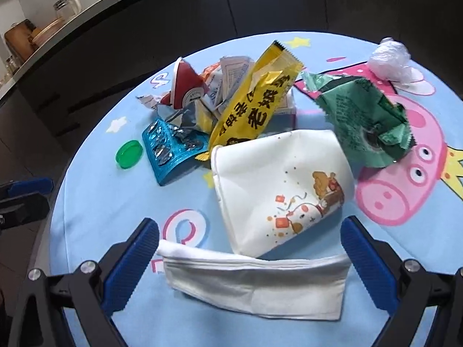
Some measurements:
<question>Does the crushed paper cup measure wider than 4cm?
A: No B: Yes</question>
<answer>B</answer>
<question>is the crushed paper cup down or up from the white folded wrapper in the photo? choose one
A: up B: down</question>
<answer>A</answer>
